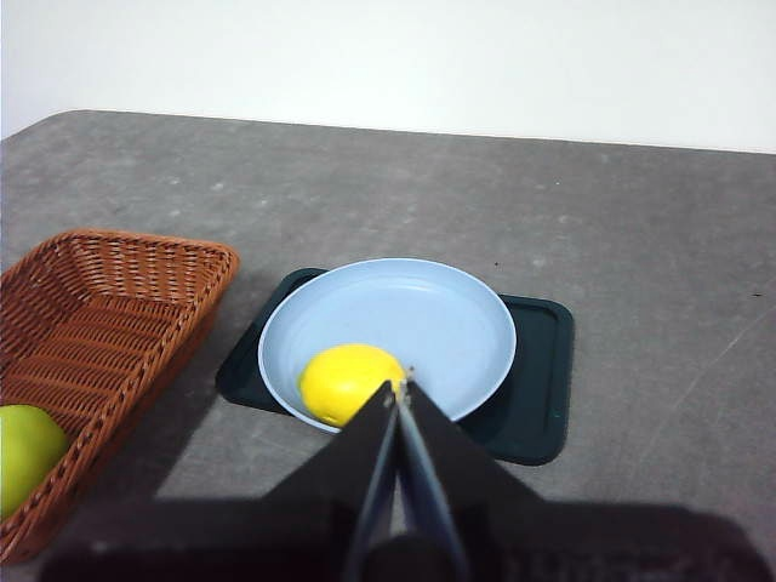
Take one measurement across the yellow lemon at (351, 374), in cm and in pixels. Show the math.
True size ≈ 6.6 cm
Endpoints: (305, 407), (386, 351)
Size in the image = √((386 − 305)² + (407 − 351)²) = 98 px
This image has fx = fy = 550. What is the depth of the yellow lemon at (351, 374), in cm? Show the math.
Distance = focal length × true size ÷ size in the image = 550 × 6.6 ÷ 98 = 37.0 cm
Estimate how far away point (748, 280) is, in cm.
49.4
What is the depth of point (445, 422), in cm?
10.5
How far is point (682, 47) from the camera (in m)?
0.631
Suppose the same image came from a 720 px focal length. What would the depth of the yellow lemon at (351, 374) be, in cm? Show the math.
Distance = focal length × true size ÷ size in the image = 720 × 6.6 ÷ 98 = 48.5 cm
